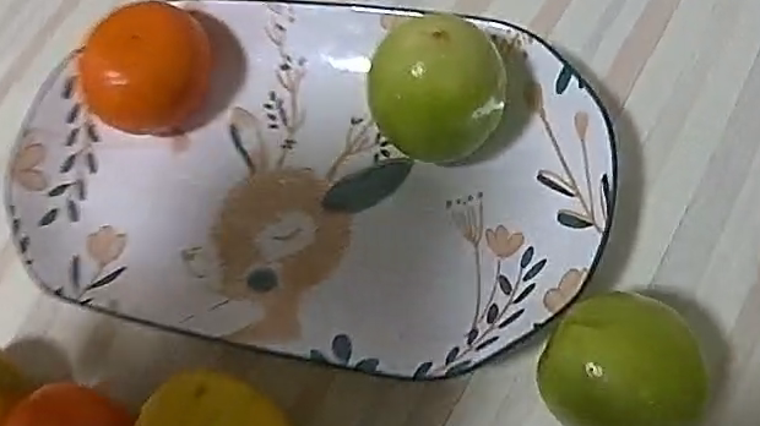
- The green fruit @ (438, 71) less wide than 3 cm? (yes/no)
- No.
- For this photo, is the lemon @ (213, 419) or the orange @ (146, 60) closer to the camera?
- The lemon.
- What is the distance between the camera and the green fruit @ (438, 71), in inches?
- Approximately 10.4 in.
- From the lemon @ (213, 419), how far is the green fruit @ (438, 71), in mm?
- Approximately 143 mm.
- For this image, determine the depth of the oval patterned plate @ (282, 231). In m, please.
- Approximately 0.308 m.
